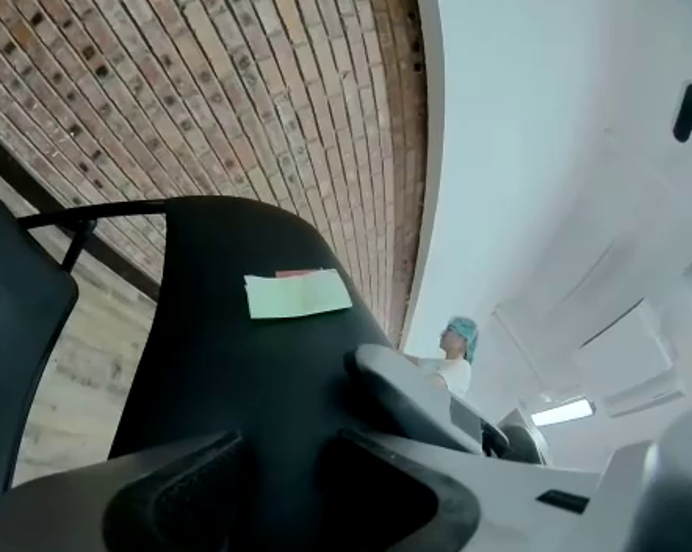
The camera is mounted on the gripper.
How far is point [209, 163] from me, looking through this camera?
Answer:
66.3 centimetres
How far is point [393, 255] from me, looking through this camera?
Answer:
144.6 centimetres
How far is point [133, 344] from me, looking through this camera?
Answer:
63.6 centimetres
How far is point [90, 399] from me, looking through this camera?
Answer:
36.1 centimetres
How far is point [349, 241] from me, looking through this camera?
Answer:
120.5 centimetres
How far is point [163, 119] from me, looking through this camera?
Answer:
50.6 centimetres
